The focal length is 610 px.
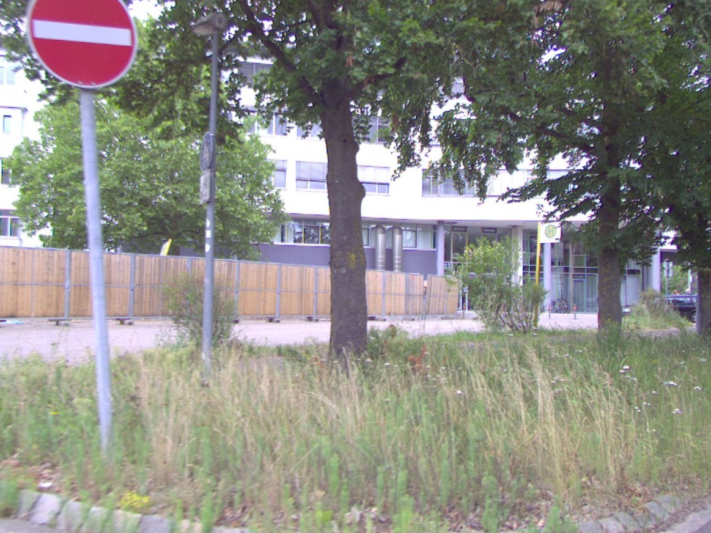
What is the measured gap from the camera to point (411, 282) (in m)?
29.5

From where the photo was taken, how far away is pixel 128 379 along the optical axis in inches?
202

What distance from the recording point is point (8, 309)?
16.2m

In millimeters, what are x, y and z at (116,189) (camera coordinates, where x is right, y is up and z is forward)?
(-10830, 3347, 26928)

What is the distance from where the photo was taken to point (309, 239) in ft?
163

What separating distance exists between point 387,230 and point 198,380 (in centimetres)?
4023

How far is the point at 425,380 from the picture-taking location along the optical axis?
6.67m

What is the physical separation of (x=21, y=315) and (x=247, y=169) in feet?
51.0

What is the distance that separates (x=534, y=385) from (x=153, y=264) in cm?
1524

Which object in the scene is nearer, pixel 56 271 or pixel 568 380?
pixel 568 380

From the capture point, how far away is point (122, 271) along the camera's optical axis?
18.6 metres

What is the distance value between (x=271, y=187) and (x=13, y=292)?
16293 mm

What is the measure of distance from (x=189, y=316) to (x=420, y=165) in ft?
18.0

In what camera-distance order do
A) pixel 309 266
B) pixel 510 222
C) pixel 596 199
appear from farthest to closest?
pixel 510 222
pixel 309 266
pixel 596 199

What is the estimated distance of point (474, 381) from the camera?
660 centimetres

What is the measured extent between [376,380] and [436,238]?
3994 centimetres

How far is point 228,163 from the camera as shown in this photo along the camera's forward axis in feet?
99.0

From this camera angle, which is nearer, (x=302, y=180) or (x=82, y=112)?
(x=82, y=112)

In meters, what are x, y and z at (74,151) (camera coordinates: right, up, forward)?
(-12.64, 4.95, 26.70)

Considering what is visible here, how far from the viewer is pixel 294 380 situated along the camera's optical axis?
264 inches

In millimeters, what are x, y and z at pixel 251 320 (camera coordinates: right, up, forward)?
(-3982, -1987, 22850)

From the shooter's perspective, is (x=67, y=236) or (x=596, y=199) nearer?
(x=596, y=199)

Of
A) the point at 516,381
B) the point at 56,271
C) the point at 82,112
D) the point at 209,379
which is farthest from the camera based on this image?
the point at 56,271
